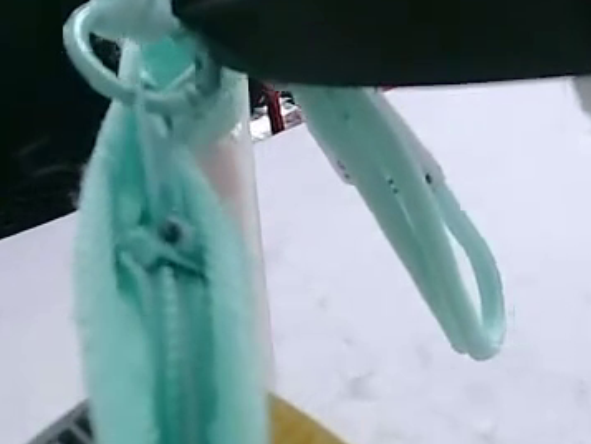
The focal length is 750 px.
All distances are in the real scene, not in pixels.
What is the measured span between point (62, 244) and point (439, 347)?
0.26 metres

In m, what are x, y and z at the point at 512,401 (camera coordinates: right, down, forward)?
(0.096, 0.080, 0.345)

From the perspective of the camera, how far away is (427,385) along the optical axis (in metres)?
0.36

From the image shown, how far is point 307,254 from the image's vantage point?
17.81 inches

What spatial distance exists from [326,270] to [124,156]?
0.32 metres

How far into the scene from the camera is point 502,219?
465 millimetres

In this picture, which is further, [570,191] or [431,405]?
[570,191]

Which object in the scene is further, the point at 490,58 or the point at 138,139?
the point at 138,139

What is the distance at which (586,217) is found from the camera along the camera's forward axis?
0.46 metres

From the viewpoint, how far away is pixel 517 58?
0.297ft

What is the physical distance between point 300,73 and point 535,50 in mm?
41

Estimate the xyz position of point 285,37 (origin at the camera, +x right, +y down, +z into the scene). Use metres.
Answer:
(-0.002, -0.028, 0.116)

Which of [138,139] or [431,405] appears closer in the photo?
[138,139]

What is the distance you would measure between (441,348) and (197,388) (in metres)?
0.28

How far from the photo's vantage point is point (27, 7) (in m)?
0.69

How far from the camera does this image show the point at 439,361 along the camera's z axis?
36.9 cm

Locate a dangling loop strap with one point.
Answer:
(444, 264)

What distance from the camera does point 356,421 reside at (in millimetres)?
340
